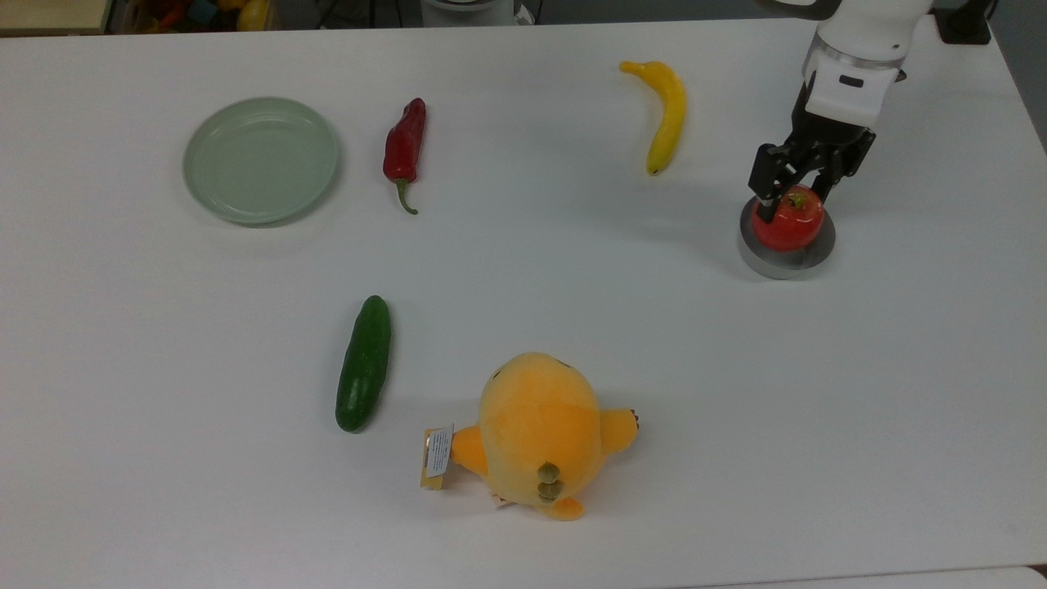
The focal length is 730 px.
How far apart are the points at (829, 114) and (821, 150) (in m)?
0.12
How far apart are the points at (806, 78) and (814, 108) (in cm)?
5.6
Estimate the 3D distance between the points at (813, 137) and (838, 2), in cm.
14.0
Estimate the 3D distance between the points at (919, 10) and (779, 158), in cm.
18.4
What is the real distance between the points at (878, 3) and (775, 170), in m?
0.19
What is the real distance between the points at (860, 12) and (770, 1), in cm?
8.1
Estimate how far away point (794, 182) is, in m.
0.81
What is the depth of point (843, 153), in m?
0.85
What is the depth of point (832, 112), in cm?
67.8
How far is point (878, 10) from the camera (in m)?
0.64
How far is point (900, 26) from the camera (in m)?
0.66
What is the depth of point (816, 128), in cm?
75.0
